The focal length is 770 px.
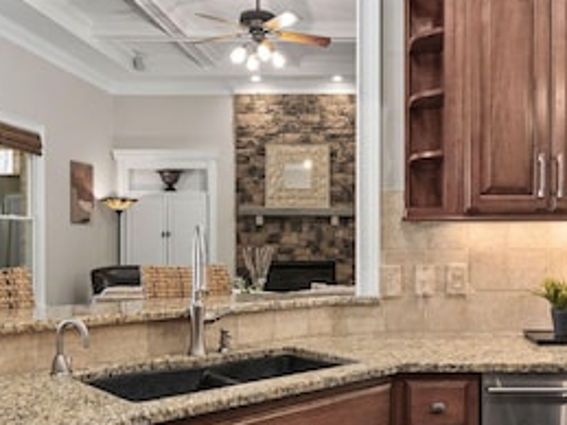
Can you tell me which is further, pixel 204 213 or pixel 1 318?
pixel 204 213

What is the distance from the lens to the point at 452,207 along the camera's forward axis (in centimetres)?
283

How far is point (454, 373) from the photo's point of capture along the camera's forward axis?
2433 mm

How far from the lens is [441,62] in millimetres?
3060

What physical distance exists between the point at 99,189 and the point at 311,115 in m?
2.48

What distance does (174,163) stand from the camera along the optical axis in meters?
8.89

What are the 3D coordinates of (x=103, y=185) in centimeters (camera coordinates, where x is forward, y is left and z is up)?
(878, 195, 29)

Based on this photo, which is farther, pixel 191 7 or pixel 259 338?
pixel 191 7

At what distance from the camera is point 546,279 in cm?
307

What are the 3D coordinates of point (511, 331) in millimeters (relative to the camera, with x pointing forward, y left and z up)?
(3087, -937, -491)

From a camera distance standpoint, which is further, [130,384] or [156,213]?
[156,213]

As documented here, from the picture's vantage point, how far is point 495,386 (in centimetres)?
241

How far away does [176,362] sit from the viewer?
2.43 meters

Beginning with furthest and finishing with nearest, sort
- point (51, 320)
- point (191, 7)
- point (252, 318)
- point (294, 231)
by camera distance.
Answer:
point (294, 231), point (191, 7), point (252, 318), point (51, 320)

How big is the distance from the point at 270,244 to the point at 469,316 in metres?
5.67

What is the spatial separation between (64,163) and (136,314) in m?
5.67

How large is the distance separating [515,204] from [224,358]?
3.91ft

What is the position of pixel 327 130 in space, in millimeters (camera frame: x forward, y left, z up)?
(8876, -515, 924)

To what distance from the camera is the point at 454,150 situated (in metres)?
2.83

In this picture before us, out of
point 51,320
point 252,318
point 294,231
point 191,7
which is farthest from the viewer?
point 294,231

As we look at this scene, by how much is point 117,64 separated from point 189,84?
94 cm

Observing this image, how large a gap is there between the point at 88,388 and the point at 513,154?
171 centimetres

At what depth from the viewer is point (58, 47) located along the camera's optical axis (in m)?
7.39
